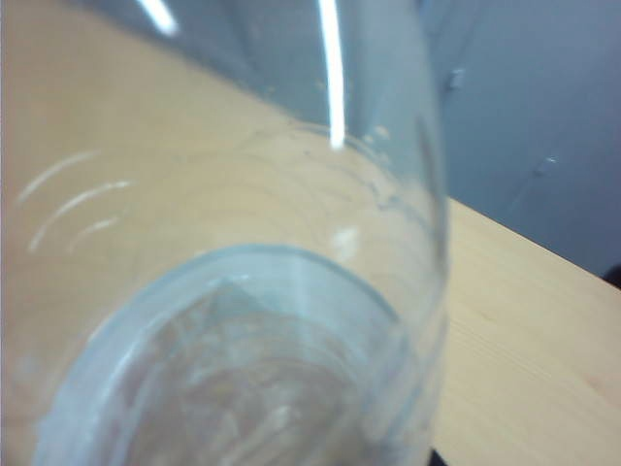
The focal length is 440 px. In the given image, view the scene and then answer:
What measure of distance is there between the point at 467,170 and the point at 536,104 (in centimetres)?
30.6

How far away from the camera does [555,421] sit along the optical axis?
0.994ft

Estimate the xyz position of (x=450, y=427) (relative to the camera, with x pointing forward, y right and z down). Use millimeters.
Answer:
(270, 82, 119)

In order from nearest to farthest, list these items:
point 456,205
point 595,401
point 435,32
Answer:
point 595,401
point 456,205
point 435,32

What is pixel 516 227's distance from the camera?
5.326 feet

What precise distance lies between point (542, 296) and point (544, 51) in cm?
125.0

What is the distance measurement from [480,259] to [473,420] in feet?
0.660

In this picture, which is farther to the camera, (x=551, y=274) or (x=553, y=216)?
(x=553, y=216)

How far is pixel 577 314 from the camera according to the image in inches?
16.70

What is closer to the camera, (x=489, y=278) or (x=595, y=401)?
(x=595, y=401)

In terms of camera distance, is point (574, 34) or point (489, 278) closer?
point (489, 278)

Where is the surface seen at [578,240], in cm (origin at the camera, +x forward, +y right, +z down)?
(154.1, 91.3, 3.0)

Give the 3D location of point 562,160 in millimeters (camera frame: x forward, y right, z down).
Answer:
(1477, 819, -236)

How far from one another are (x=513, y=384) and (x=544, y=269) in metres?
0.199

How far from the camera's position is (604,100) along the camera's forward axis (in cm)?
136.6

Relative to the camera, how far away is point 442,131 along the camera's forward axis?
63.68 inches

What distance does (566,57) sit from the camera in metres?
1.370

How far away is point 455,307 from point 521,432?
107 mm

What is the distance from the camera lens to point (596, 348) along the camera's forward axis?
389 millimetres

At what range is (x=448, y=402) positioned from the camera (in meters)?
0.285

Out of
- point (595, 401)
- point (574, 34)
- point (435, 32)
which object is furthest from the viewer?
point (435, 32)

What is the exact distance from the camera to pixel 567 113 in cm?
142.2

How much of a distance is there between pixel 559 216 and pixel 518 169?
217 millimetres
